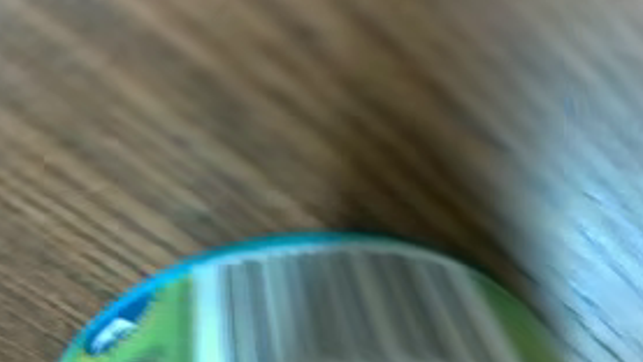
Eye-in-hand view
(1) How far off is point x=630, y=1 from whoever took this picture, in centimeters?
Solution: 8.2 cm.
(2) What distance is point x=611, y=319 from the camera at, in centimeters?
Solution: 10.0 cm.
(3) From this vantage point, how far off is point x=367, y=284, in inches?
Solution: 3.2 in.
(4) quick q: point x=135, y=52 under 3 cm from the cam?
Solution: Nope.
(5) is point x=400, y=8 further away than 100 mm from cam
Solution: Nope.
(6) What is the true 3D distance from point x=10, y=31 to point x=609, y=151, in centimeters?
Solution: 6.6 cm.
